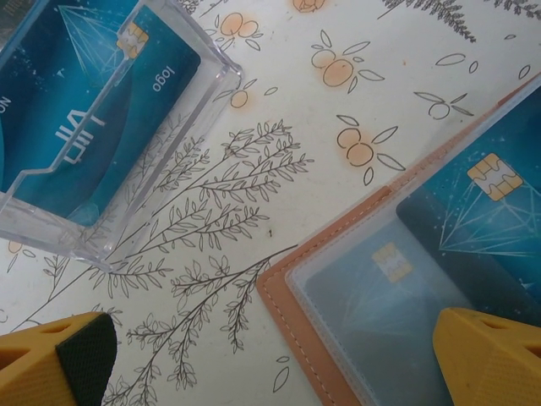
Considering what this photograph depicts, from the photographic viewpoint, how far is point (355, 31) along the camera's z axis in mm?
137

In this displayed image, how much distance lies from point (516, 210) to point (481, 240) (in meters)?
0.012

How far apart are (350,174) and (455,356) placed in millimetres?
65

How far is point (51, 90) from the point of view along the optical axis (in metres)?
0.120

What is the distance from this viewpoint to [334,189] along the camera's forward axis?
0.123 metres

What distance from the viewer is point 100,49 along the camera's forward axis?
12.4 cm

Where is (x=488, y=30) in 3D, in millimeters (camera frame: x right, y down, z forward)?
(81, -63, 120)

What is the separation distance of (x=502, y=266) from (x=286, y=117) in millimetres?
90

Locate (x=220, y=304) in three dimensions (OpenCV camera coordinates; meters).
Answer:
(-0.018, 0.038, 0.125)

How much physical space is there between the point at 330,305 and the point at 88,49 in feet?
0.418

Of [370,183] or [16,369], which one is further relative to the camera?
[370,183]

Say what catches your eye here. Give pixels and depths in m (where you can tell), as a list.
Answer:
- clear plastic box (203,93)
- teal card (93,126): 0.130 m

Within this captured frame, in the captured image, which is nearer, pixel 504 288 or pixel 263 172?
pixel 504 288

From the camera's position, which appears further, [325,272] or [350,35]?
[350,35]

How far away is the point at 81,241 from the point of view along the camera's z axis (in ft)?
0.459

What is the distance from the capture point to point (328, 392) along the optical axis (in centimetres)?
10.6

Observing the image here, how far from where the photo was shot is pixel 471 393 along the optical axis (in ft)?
0.258

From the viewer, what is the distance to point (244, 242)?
0.421ft
